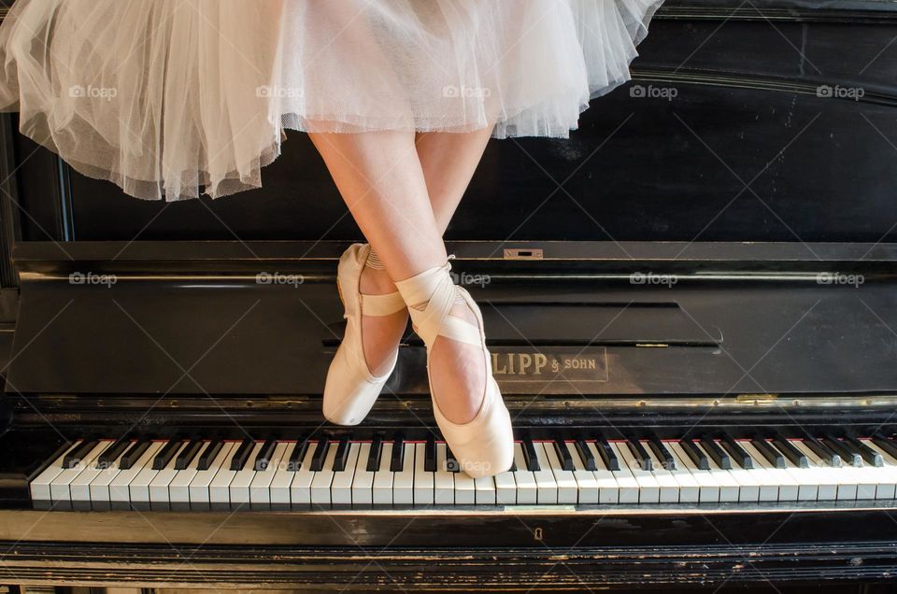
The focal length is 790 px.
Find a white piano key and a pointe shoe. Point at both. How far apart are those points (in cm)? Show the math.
White piano key: pixel (208, 477), depth: about 95.7 cm
Pointe shoe: pixel (492, 414), depth: about 90.1 cm
Offset in the image plane: about 35.1 cm
Depth offset = 95.7 - 90.1 = 5.6 cm
Distance = sqrt(offset in the image plane^2 + depth offset^2) = sqrt(35.1^2 + 5.6^2) = 35.5 cm
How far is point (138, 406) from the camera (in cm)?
104.6
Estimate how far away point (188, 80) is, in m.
0.917
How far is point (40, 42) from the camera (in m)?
0.976
